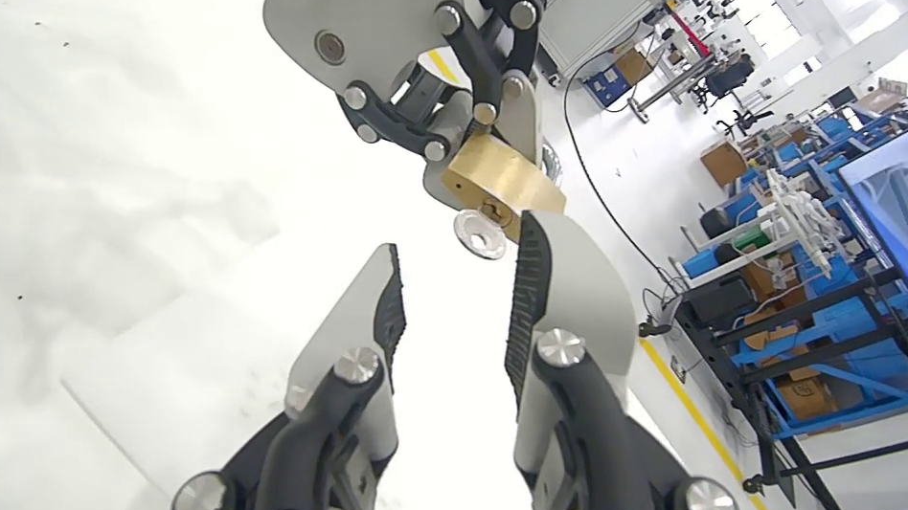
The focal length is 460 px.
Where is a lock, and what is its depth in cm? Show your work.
Location: (504, 180)
Edges: (486, 214), (527, 159)
Span in the image = √((527 - 486)² + (214 - 159)²) = 69 px
Physical span ≈ 2.4 cm
Distance from the camera = focal length × physical span / span in the image = 460 × 2.4 / 69 = 16.0 cm
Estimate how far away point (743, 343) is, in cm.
258.5
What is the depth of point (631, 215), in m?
3.038
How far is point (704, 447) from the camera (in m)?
2.052
